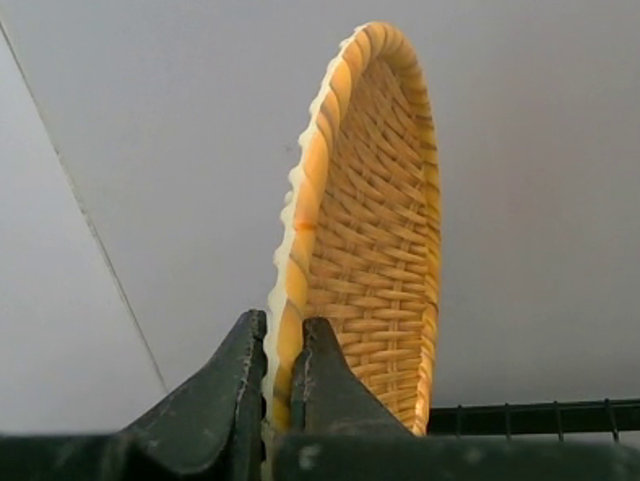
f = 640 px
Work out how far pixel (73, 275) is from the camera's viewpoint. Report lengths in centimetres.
29.7 centimetres
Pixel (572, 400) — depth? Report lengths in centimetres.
31.3 centimetres
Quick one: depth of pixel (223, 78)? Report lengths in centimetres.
26.9 centimetres
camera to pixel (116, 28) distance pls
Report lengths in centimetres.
26.6 centimetres
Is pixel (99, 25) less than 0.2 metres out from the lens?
no
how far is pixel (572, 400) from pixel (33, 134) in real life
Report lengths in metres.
0.284 metres
